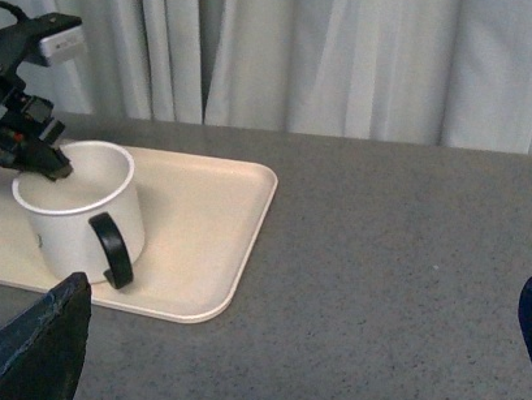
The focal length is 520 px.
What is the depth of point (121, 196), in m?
0.401
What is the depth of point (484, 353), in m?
0.378
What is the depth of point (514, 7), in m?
0.515
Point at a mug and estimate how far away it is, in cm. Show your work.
Location: (85, 214)
Edge pixels: (30, 225), (139, 208)
Size in pixels = √((139 − 30)² + (225 − 208)²) = 110 px
Real size ≈ 8.7 cm
Depth = focal length × real size ÷ size in pixels = 520 × 8.7 ÷ 110 = 41.1 cm
